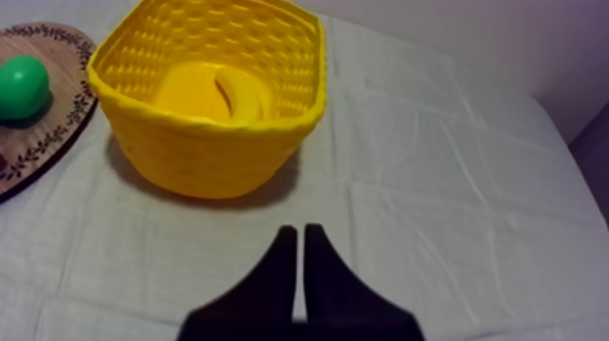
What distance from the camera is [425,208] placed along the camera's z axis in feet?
1.204

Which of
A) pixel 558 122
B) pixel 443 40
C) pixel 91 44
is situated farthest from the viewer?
pixel 558 122

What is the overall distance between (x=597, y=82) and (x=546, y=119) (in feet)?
0.849

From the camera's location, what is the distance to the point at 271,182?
326 mm

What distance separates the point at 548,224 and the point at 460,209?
179mm

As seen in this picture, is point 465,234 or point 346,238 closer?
point 346,238

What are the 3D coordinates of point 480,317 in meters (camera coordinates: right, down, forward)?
(0.164, 0.145, 0.299)

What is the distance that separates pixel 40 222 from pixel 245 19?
295mm

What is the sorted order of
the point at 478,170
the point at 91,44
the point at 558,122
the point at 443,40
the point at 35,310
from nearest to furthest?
the point at 35,310 → the point at 91,44 → the point at 478,170 → the point at 443,40 → the point at 558,122

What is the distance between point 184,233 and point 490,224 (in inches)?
13.37

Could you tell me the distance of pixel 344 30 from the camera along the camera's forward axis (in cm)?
57.0

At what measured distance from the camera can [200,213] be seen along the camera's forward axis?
282 mm

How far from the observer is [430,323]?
28.2 centimetres

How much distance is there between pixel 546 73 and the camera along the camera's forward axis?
68.5 centimetres

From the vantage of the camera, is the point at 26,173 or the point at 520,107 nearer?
the point at 26,173

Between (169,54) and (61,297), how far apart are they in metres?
0.277

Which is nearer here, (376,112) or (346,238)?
(346,238)

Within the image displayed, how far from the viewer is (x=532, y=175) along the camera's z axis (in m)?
0.492

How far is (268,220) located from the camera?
299mm

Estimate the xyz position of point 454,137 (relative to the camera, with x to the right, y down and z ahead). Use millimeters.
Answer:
(199, -49, 473)

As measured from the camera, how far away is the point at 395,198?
1.191 ft

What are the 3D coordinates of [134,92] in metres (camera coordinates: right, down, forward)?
(-0.167, -0.073, 0.291)

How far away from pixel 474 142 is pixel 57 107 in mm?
536
